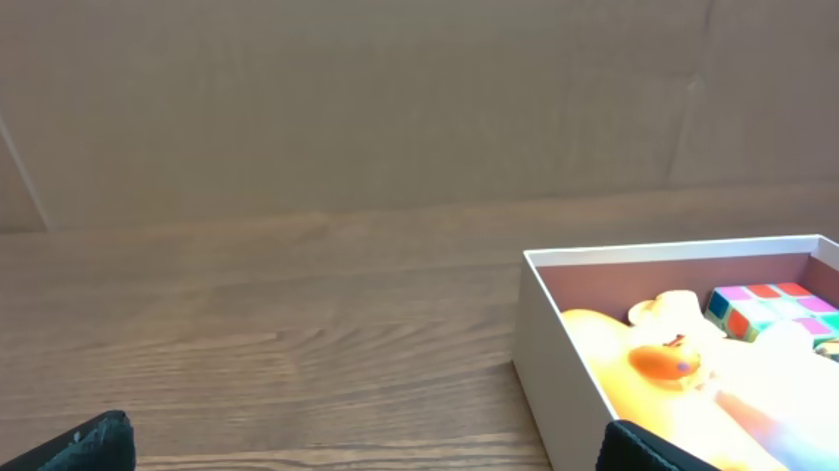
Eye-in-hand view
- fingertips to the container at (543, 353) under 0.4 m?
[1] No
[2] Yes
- [2]
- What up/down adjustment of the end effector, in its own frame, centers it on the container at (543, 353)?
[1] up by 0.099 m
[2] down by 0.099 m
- [2]
